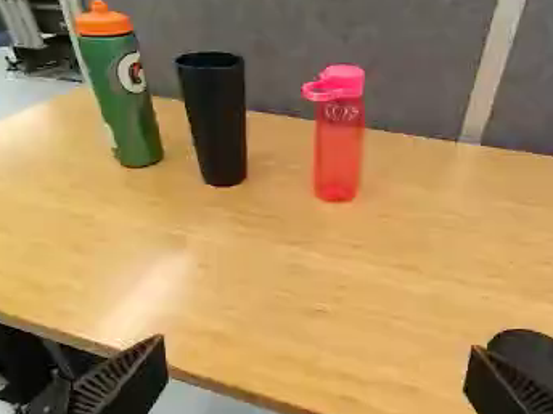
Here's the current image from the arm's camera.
**Can you estimate how wide the green bottle actually is?**
Around 0.074 meters across.

**Could you estimate how far the green bottle is from the camera?**
0.545 meters from the camera.

